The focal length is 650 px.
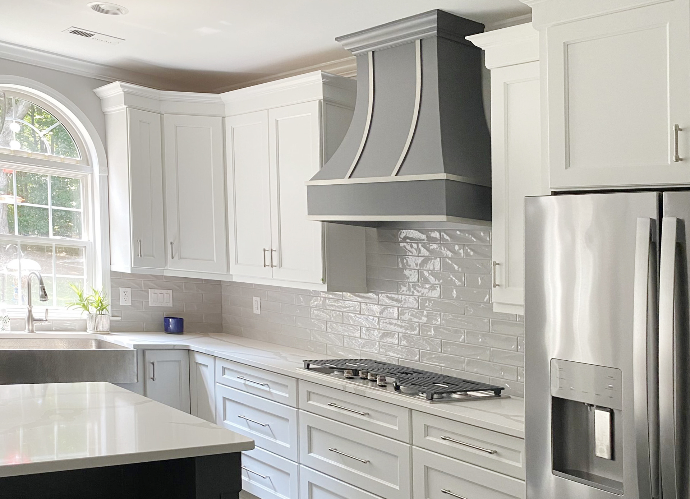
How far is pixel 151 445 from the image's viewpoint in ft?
5.99

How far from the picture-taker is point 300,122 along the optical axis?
12.3 ft

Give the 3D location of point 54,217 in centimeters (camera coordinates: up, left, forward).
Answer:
(21, 196, 436)

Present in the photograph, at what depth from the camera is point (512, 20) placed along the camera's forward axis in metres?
3.17

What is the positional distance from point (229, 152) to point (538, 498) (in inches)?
114

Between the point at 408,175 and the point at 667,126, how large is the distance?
1.17 m

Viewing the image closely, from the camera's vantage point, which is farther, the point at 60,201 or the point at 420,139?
the point at 60,201

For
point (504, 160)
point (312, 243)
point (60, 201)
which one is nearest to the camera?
point (504, 160)

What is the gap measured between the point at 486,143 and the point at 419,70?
19.0 inches

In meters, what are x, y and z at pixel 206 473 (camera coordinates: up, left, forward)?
(-0.65, 0.40, 1.88)

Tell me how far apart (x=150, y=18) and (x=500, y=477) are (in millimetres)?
2773

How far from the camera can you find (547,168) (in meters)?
2.29

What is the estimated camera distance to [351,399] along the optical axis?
3.10 metres

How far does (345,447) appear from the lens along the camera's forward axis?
317cm

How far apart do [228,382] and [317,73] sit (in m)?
1.91

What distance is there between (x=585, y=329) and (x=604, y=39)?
93cm

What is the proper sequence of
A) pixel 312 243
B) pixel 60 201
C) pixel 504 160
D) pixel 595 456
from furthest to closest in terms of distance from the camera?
pixel 60 201 > pixel 312 243 > pixel 504 160 > pixel 595 456

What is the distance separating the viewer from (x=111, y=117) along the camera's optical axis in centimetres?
442

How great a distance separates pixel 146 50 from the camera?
13.0 feet

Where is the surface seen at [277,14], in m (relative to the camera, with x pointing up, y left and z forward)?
(1.19, 0.34, 3.26)

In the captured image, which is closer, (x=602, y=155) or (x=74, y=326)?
(x=602, y=155)

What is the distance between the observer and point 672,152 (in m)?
1.94
